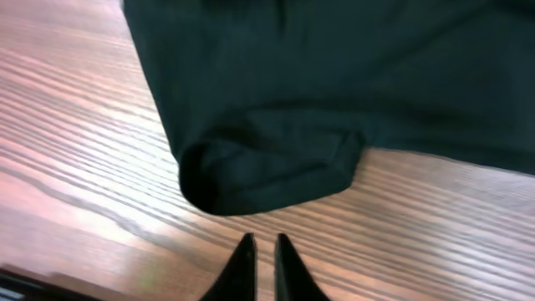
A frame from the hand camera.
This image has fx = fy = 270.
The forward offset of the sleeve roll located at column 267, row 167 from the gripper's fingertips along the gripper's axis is 10.9 cm.
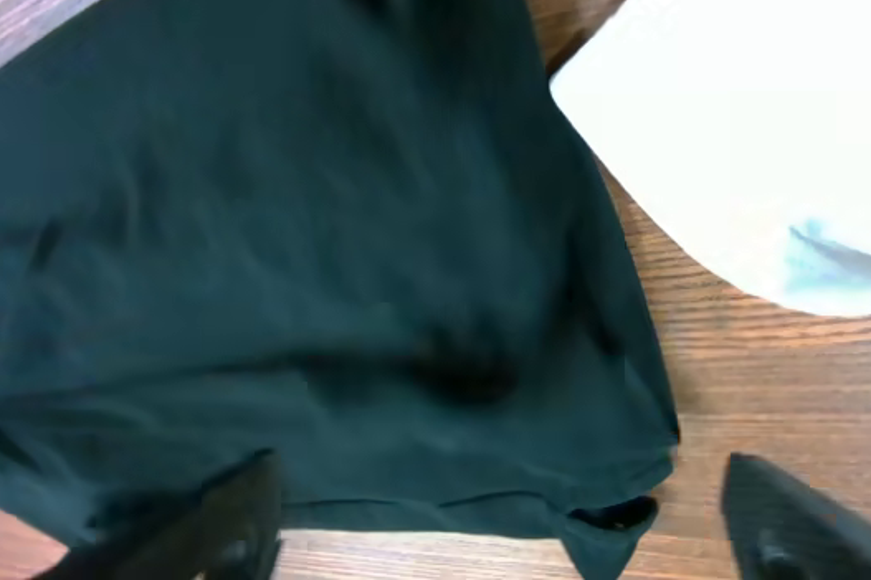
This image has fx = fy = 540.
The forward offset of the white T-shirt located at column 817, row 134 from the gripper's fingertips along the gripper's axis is 5.9 cm.
